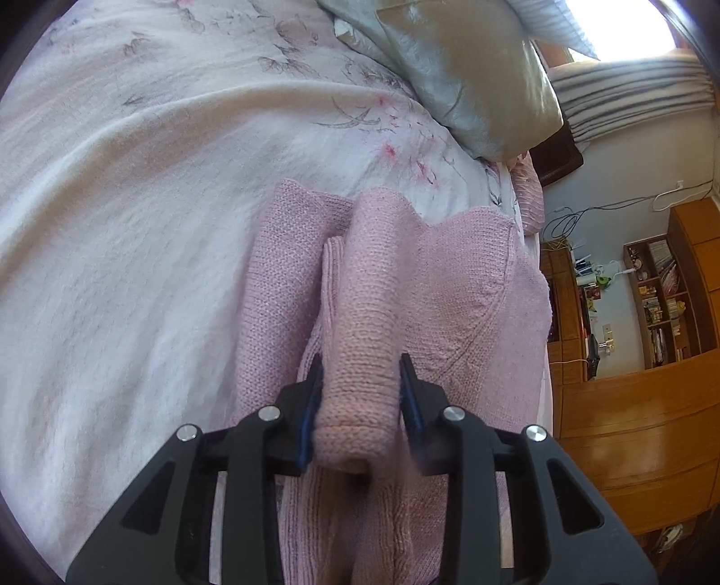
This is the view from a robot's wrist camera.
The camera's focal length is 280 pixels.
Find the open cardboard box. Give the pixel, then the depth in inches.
I don't see the open cardboard box anywhere in the frame.

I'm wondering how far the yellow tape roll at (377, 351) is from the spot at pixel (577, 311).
I can't tell, because I don't see any yellow tape roll.

Depth estimate for the floral bedspread at (135, 225), please.
Maybe 3.5 in.

Answer this for the image: the spot at pixel (252, 212) closer to the camera than the pink knit sweater at (450, 293)?
Yes.

hey which is further back, the spot at pixel (390, 155) or the spot at pixel (254, 505)
The spot at pixel (390, 155) is further away.

From the camera, how far is the spot at pixel (165, 283)?
It's roughly 4.0 in from the lens.

